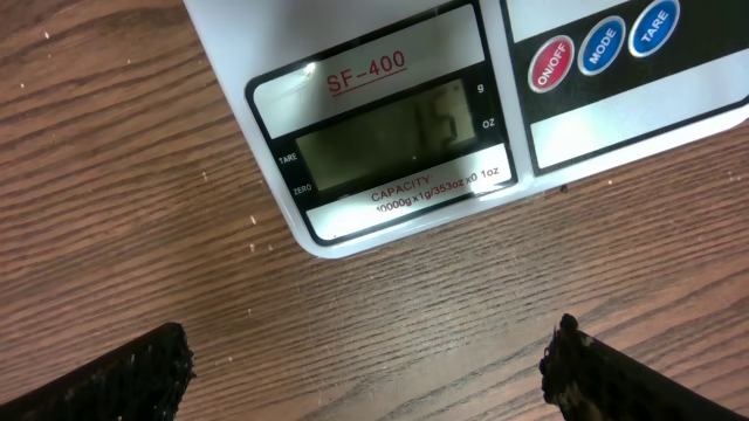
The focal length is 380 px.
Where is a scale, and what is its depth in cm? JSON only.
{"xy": [425, 109], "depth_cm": 11.0}
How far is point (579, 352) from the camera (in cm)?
8.6
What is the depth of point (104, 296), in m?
0.148
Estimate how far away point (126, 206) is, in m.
0.138
